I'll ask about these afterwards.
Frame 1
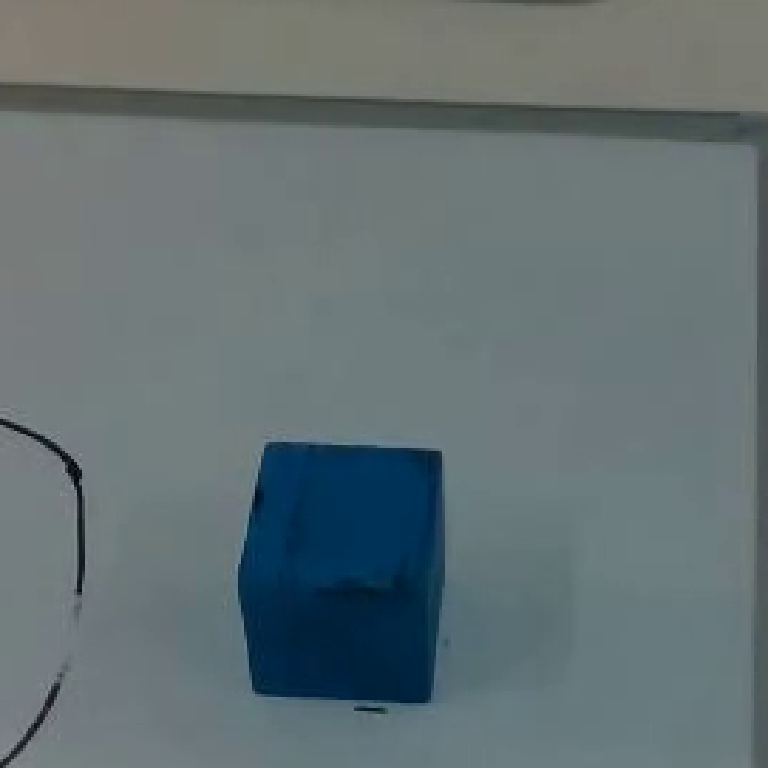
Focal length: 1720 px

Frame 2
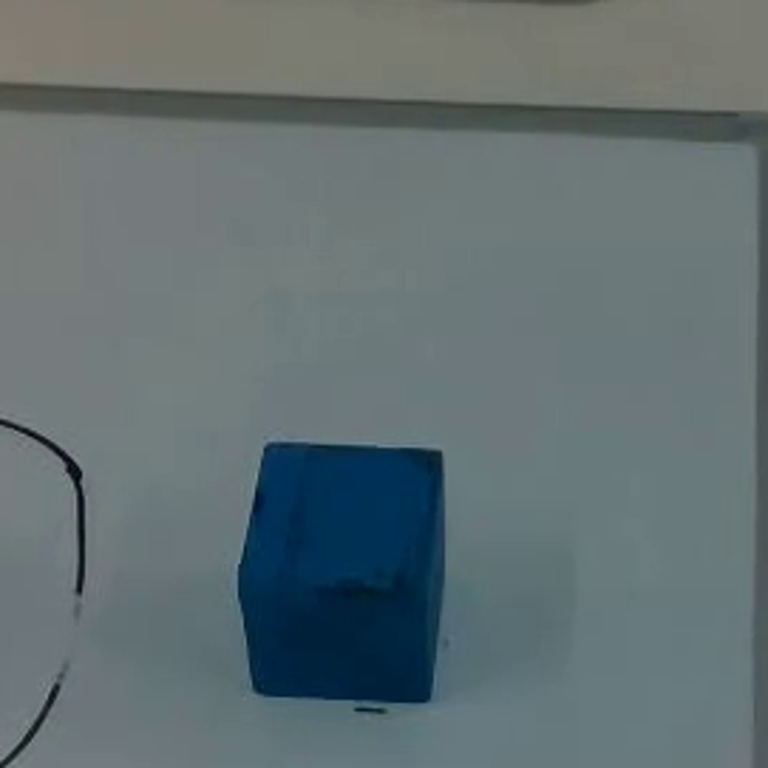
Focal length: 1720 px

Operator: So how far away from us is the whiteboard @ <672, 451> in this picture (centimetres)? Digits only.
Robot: 53.8
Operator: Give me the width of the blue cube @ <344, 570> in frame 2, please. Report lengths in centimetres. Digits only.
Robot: 5.3
